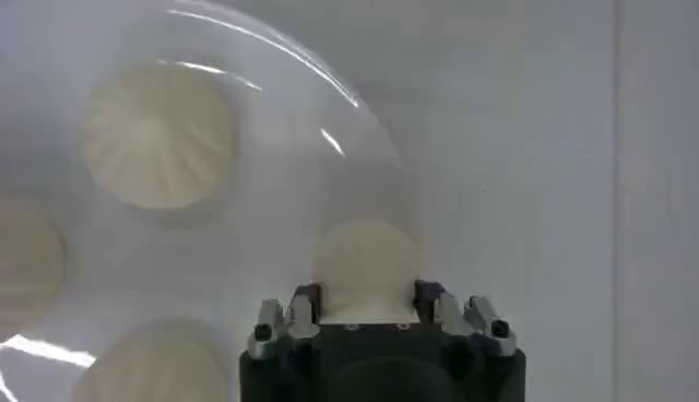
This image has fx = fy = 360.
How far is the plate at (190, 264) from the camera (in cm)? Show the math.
True size ≈ 21.5 cm
Edge pixels: (30, 201), (403, 201)
Size in the image = 403 - 30 = 373 px
Depth = focal length × true size / size in the image = 360 × 21.5 / 373 = 20.8 cm
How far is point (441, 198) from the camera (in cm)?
26.9
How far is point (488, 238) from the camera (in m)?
0.28
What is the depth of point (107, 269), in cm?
19.9
